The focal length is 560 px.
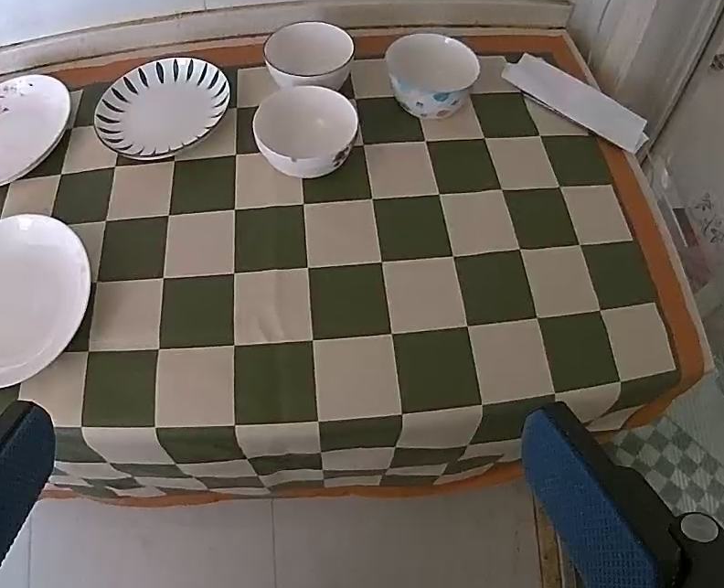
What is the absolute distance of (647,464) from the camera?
0.979 metres

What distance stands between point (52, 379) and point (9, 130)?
398 millimetres

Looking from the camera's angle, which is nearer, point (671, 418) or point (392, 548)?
point (671, 418)

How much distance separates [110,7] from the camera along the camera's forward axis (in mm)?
669

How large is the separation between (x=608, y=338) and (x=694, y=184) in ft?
1.069

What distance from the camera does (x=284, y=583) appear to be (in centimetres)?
111.5

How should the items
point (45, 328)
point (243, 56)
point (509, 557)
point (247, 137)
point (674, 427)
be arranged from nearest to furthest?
point (45, 328) → point (247, 137) → point (243, 56) → point (674, 427) → point (509, 557)

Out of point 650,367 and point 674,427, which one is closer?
point 650,367

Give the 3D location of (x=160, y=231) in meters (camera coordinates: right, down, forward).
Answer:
(-0.220, -0.067, 0.588)

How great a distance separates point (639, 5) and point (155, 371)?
0.747 meters

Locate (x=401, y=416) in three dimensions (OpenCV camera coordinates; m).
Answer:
(0.038, 0.112, 0.508)

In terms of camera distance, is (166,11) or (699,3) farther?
(166,11)

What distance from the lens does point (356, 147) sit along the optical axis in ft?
2.142

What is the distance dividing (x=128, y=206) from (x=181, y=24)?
306 mm

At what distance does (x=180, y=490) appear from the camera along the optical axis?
68.8 cm

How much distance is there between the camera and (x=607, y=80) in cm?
75.0

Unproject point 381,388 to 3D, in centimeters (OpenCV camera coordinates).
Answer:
(1.9, 8.7, 52.0)

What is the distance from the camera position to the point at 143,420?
1.611 ft

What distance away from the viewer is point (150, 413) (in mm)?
495

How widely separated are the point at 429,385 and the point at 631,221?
1.064 ft

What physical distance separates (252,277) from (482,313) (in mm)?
235

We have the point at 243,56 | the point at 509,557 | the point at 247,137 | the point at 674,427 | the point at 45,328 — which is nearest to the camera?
the point at 45,328

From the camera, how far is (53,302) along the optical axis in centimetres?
54.0
